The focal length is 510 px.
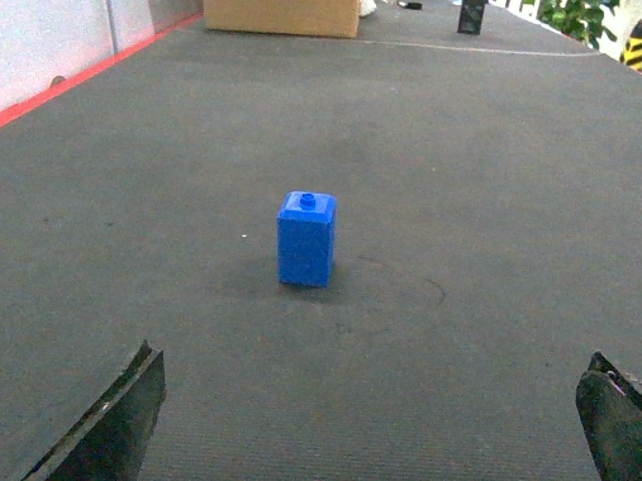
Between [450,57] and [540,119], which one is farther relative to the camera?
[450,57]

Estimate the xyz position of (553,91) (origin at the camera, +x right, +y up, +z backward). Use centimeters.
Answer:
(50.0, 32.1, -107.7)

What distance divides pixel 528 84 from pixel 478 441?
39.25 inches

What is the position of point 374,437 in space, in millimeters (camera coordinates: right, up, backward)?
(34, -127, -330)

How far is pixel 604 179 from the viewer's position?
2.268 feet

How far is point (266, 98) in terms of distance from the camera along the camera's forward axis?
3.122 ft

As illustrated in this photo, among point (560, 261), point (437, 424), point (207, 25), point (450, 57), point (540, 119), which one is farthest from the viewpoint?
point (207, 25)

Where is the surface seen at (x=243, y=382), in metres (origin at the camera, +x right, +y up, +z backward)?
(-0.054, -0.100, -0.363)

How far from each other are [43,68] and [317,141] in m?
0.570

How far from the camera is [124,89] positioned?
3.177ft

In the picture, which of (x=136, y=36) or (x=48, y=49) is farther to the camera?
(x=136, y=36)

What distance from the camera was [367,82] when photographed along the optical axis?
106.9 centimetres

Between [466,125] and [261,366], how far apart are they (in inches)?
24.83

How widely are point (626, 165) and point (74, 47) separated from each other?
3.440ft

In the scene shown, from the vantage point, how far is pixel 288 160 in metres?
0.702

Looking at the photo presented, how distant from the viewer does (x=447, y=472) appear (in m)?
0.313

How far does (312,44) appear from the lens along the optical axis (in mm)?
1397

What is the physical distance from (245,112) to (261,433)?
65.6 cm

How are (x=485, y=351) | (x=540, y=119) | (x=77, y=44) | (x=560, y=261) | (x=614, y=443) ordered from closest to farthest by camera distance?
(x=614, y=443)
(x=485, y=351)
(x=560, y=261)
(x=540, y=119)
(x=77, y=44)

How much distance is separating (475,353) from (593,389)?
30.8 centimetres

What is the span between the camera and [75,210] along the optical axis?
0.564 meters

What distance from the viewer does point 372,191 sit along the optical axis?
62.8 centimetres

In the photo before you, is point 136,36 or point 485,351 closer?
point 485,351
